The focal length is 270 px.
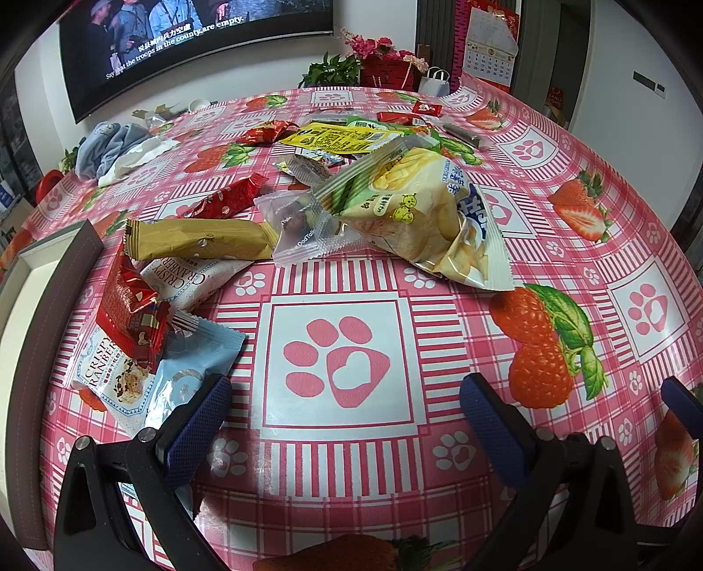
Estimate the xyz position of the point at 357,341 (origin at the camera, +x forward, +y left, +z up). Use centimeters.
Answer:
(12.5, -0.6, -1.9)

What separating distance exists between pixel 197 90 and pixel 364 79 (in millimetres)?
978

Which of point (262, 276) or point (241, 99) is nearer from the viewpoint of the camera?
point (262, 276)

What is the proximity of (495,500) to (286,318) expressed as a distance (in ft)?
0.435

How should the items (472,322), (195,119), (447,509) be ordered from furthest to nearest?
(195,119)
(472,322)
(447,509)

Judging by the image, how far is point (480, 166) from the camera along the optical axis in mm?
237

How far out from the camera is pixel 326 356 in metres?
0.120

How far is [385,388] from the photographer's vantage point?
0.112 m

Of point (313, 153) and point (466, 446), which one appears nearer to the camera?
point (466, 446)

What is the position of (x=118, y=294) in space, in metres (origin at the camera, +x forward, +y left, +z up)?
(0.084, 0.095, 0.002)

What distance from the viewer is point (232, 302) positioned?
138 millimetres

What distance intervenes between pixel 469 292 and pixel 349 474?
0.364ft

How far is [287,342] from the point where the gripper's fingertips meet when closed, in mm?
31

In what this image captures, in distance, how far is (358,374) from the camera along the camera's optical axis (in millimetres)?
116

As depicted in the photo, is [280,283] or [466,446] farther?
[280,283]

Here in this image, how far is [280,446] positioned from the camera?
0.097 m

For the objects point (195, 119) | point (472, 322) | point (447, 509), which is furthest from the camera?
point (195, 119)

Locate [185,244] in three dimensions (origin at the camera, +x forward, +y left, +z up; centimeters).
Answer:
(11.8, 8.1, 2.8)

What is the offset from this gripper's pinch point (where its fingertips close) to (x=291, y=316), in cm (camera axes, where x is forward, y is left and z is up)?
(0.2, 2.6, 2.7)

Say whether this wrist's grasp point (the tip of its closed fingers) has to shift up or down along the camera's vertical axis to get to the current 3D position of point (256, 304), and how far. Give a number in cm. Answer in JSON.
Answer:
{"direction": "up", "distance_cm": 3.3}

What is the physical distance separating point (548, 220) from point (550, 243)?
36 mm

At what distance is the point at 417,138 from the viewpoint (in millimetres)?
235

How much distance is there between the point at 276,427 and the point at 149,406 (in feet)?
0.194

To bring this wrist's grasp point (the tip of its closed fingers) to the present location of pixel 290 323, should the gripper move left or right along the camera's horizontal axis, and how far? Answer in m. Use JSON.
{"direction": "left", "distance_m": 0.027}

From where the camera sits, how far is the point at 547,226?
181 mm

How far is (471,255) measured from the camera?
0.422 ft

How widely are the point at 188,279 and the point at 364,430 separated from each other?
4.48 inches
